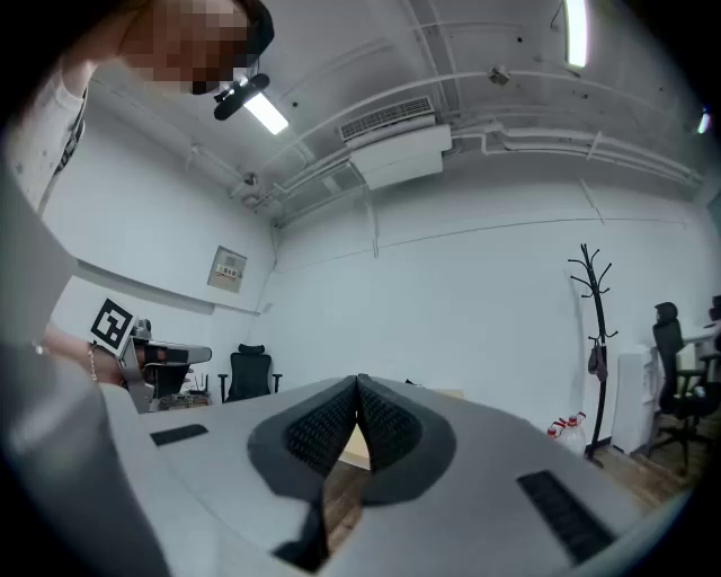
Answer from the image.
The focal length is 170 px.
Between the point at 346,277 and the point at 265,333, the one that lies farther from the camera is the point at 265,333.
The estimated depth of the point at 438,342 from the camera is 127 centimeters.
From the lens, the point at 337,338 is about 168 centimeters away.
